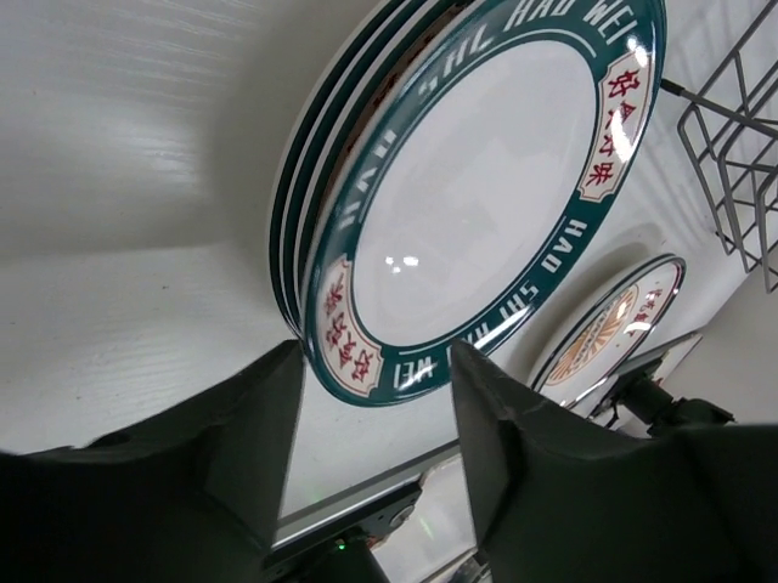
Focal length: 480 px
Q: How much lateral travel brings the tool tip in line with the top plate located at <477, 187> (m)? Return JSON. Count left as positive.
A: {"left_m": -0.04}
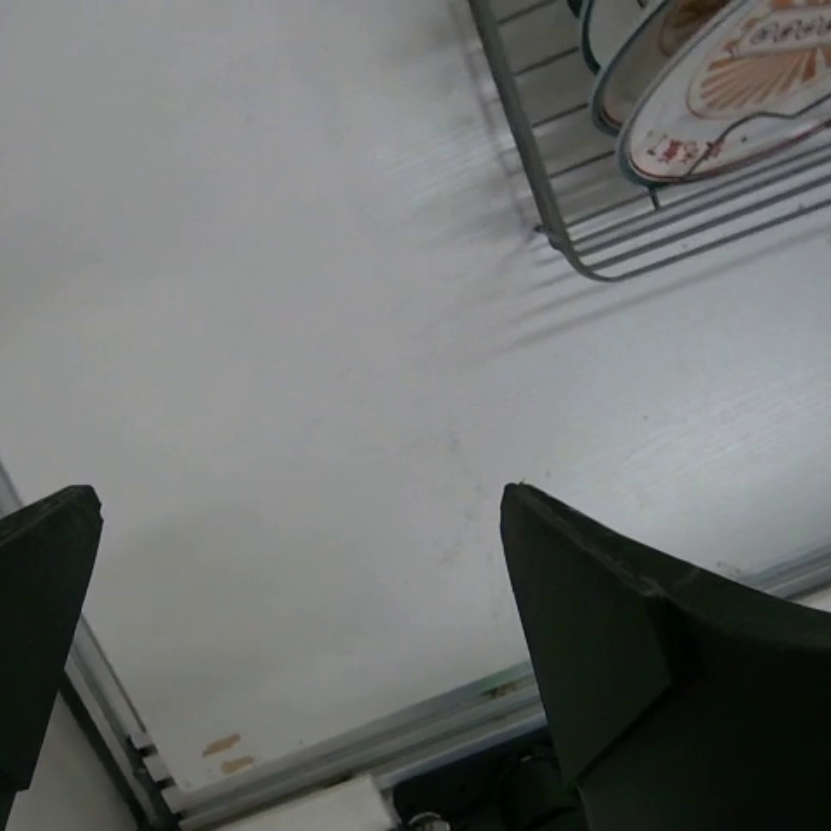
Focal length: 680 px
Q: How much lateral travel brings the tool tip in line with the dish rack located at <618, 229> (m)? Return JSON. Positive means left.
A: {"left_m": -0.19}
